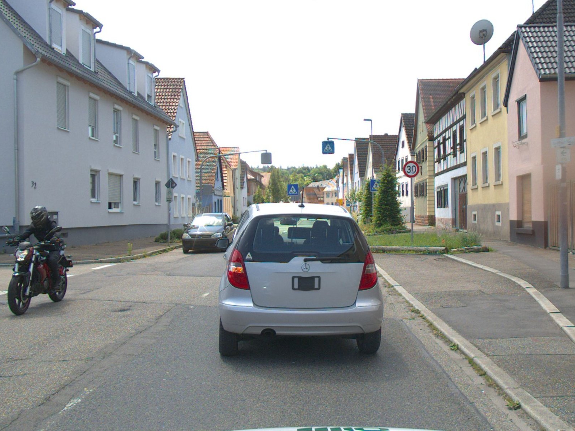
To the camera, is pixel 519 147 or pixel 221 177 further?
pixel 221 177

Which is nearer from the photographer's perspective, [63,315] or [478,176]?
[63,315]

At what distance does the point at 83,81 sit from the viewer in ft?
78.0

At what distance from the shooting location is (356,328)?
578 centimetres

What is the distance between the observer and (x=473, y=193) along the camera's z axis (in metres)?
28.5

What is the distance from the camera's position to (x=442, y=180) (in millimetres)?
36918

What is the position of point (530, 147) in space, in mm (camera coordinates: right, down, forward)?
(8253, -2210, 19329)

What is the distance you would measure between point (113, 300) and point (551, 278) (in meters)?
8.22

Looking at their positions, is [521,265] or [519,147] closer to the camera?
[521,265]

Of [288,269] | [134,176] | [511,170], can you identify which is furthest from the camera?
[134,176]

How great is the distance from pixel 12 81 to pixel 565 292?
1833 cm

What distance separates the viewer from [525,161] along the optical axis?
1992 cm

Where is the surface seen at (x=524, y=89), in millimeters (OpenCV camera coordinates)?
(8212, -4162, 19797)

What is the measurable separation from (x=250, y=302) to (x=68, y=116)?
19697 mm

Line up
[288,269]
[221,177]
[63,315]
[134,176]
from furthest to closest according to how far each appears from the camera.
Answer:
1. [221,177]
2. [134,176]
3. [63,315]
4. [288,269]

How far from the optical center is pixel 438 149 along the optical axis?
38418 millimetres

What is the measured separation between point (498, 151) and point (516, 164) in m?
3.69

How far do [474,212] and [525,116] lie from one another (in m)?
8.81

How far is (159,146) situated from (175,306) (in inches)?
1027

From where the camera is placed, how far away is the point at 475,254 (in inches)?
681

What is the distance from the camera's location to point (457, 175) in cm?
3227

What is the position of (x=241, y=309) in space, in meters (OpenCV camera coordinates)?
(-0.45, 0.89, 5.78)

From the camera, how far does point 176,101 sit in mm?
38545
